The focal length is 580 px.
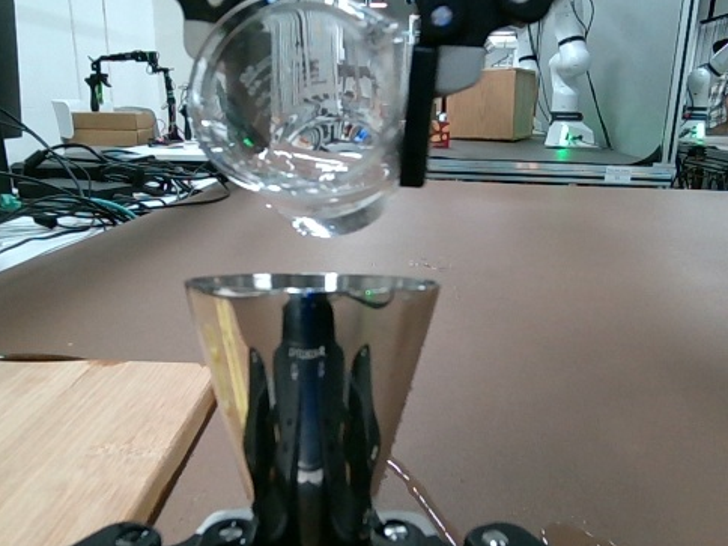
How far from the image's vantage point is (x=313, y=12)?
24.6 cm

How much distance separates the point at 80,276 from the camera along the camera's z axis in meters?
0.563

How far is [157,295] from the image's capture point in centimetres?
51.1

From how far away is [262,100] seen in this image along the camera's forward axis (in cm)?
25.7

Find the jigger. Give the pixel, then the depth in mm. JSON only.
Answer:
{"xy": [312, 352], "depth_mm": 93}

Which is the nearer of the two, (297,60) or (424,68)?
(424,68)

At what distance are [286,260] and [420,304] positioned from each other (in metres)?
0.532

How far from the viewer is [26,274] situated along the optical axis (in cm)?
56.6

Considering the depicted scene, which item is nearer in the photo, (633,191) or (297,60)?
(297,60)

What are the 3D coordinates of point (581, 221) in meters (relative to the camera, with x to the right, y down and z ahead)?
(0.329, -0.078, 0.882)

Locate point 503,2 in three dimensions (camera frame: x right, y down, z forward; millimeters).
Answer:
(49, -95, 203)

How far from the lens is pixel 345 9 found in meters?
0.246

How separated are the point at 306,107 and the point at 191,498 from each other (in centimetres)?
17.7

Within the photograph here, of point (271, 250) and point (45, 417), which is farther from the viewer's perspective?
point (271, 250)

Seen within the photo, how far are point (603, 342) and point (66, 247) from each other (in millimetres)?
578

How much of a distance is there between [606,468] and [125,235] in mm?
635

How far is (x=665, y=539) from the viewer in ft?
0.765

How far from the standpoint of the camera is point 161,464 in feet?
0.819
